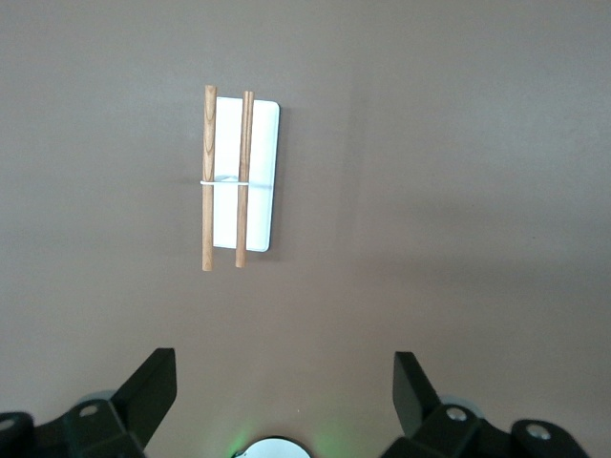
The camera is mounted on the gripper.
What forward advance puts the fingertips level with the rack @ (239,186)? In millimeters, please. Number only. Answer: 350
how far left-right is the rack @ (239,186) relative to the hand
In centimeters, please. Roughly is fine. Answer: left: 8
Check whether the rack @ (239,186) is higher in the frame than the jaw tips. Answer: yes
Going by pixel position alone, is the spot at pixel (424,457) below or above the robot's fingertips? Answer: below
